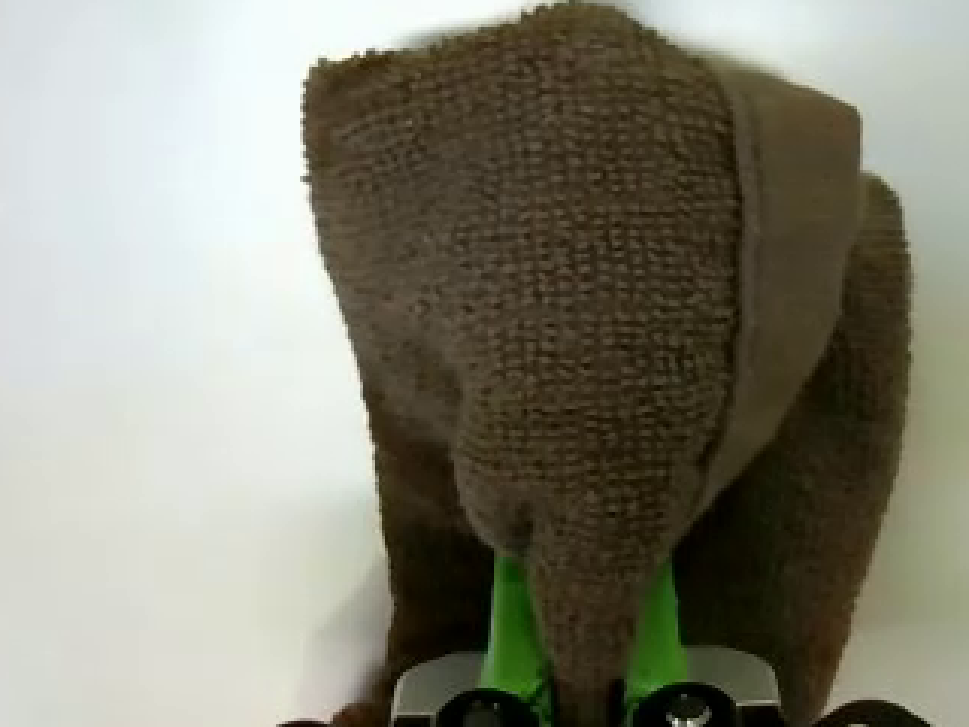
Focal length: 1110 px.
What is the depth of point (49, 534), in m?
0.181
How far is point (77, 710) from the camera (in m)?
0.190
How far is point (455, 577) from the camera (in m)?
0.151
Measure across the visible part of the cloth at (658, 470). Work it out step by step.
Physical span ≈ 7.5 cm
Opposite edges: (380, 488), (900, 455)
Span in the image = sqrt((900 - 380)^2 + (488 - 455)^2) = 521 px
